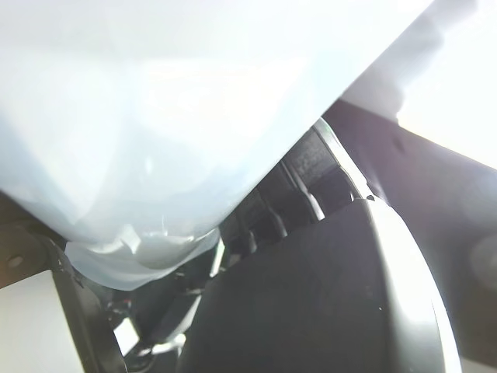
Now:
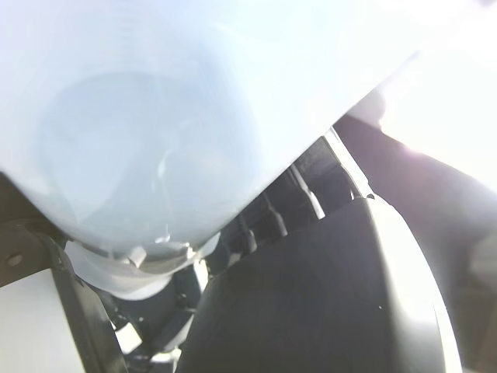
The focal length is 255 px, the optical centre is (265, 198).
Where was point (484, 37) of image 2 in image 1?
out of view
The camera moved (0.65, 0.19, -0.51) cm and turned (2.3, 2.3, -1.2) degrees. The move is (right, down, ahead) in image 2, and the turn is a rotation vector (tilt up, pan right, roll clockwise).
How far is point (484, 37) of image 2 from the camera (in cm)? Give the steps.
In image 1: out of view, so can't triangulate
Estimated depth ≈ 30.1 cm
